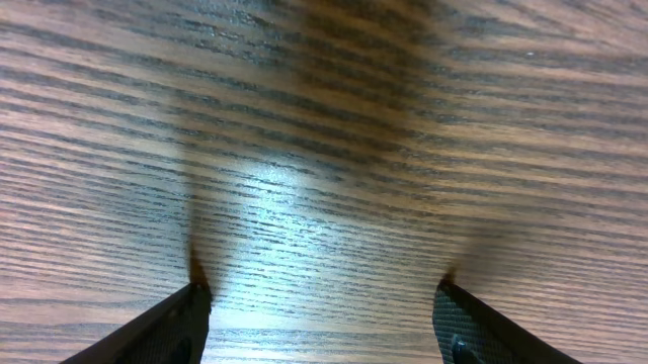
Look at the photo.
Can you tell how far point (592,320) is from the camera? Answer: 103 millimetres
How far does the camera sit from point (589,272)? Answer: 91 millimetres
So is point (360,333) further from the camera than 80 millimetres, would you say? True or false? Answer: True
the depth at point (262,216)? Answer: 80 millimetres
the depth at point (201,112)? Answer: 66 millimetres
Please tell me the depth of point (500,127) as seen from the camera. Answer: 67 millimetres
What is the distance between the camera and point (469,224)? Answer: 82 millimetres
